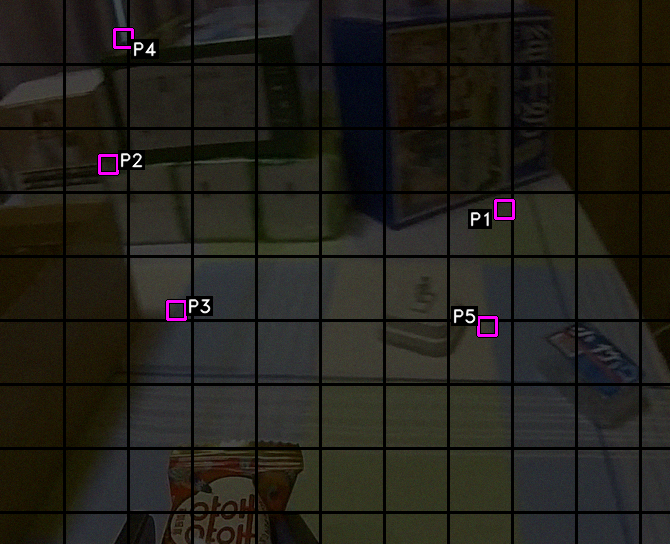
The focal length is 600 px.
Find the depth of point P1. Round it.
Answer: 73 cm, roughly.
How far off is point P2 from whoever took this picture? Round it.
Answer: About 68 cm.
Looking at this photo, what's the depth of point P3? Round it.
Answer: The camera is 57 cm from point P3.
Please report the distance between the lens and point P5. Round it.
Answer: 53 cm or so.
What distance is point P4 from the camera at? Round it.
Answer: Looks like 154 cm.
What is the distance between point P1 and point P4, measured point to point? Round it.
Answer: ~125 cm
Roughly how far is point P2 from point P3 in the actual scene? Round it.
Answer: The distance is about 22 cm.
